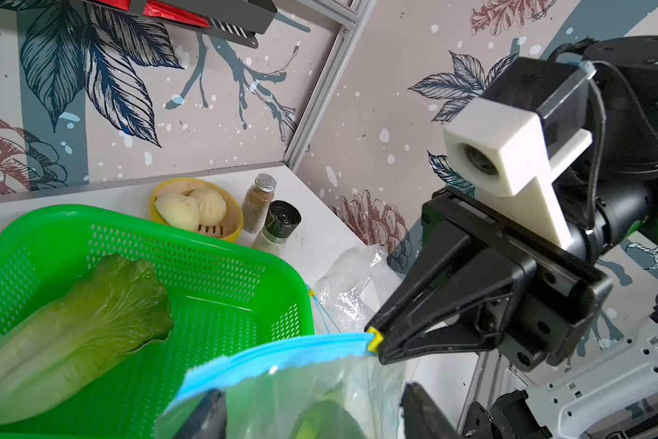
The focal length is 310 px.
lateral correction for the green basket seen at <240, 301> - left
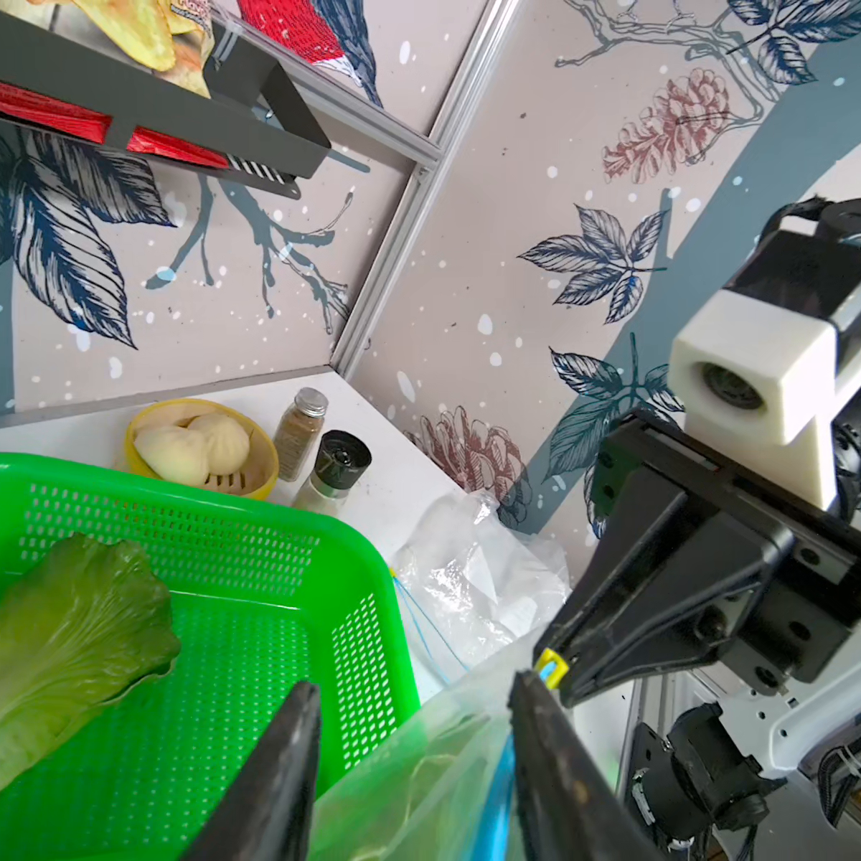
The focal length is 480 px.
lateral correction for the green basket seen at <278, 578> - left
